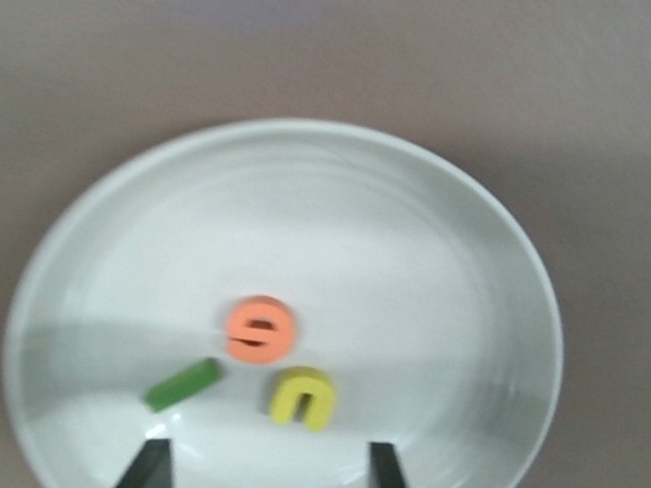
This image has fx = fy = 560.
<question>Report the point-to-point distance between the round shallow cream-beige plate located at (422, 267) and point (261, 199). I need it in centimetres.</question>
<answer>about 6.4 cm</answer>
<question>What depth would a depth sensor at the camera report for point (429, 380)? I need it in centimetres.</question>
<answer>about 22.5 cm</answer>
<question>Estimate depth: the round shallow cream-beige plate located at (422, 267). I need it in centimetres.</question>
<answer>about 20.7 cm</answer>
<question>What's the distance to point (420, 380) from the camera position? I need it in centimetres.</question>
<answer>about 22.6 cm</answer>
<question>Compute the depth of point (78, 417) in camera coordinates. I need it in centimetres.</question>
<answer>about 20.9 cm</answer>
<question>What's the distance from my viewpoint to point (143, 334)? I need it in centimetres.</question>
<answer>about 20.7 cm</answer>
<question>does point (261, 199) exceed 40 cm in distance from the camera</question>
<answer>no</answer>
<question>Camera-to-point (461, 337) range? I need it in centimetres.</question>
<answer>about 21.8 cm</answer>
